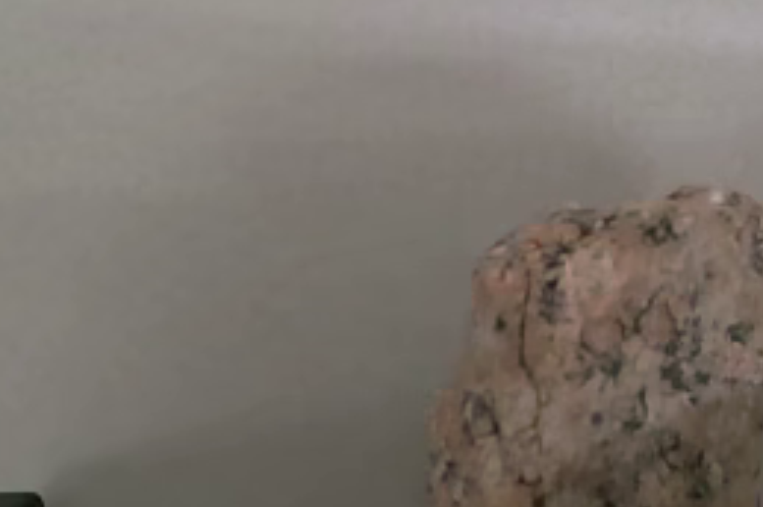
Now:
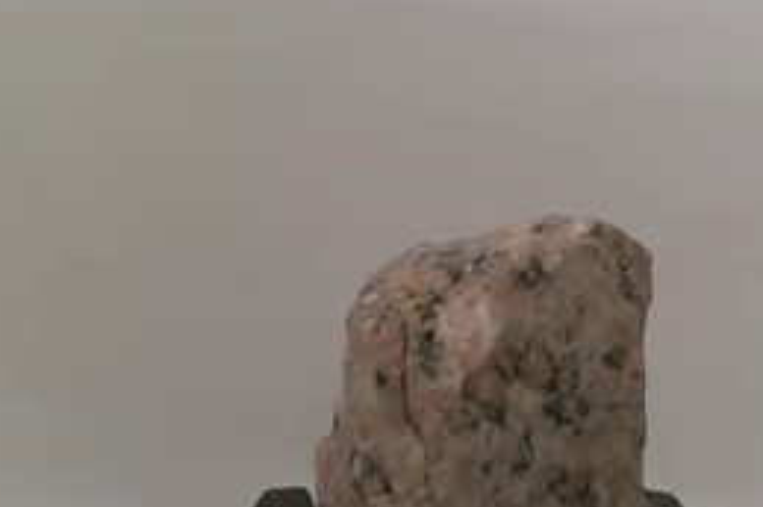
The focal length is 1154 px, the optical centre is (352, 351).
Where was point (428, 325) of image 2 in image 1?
moved
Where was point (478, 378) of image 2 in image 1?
moved
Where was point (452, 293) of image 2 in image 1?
moved
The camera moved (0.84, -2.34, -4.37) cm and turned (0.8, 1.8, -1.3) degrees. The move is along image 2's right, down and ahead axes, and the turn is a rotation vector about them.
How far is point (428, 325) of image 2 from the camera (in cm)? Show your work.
In image 1: it moved, so can't triangulate
Depth ≈ 8.2 cm
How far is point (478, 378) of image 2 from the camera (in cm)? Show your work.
In image 1: it moved, so can't triangulate
Depth ≈ 7.9 cm
